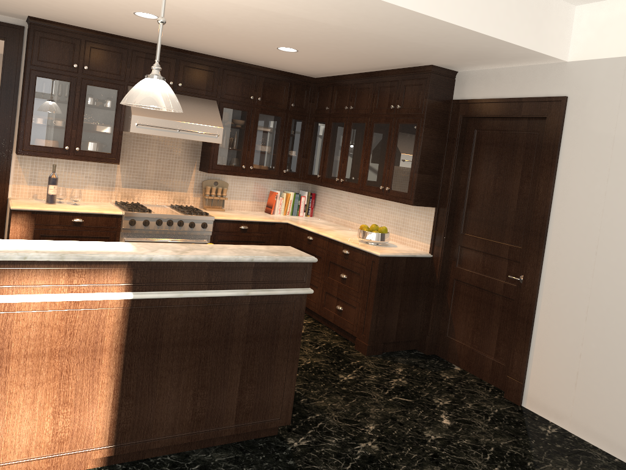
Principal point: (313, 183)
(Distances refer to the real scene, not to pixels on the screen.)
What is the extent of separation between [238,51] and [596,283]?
3.68 metres

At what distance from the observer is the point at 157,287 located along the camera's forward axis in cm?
266

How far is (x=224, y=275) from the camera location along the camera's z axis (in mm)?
2842

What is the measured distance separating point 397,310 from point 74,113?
11.6ft

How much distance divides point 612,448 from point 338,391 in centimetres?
181

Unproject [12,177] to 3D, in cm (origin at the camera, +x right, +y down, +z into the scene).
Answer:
(-289, -6, 519)

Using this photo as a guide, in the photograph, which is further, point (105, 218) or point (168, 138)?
point (168, 138)

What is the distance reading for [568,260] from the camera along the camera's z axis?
3.85m

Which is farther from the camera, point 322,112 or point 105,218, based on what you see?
point 322,112

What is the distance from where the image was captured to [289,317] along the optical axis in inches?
121

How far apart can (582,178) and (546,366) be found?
1.39 meters

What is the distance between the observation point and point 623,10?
365 cm

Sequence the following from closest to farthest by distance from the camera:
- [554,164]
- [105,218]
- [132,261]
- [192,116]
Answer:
[132,261] < [554,164] < [105,218] < [192,116]

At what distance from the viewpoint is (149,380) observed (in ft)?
8.85

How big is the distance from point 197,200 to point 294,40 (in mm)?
2499

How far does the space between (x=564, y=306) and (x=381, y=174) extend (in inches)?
80.1

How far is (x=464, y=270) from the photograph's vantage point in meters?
4.75

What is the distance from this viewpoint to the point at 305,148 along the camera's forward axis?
6.48 meters

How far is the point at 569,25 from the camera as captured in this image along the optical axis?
12.9 feet

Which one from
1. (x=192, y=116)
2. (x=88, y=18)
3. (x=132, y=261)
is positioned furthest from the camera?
(x=192, y=116)

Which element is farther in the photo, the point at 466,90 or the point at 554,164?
the point at 466,90

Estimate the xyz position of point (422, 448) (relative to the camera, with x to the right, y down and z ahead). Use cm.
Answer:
(66, 160, 326)

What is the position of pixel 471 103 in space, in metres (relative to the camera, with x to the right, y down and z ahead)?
(1.39, -0.71, 4.73)
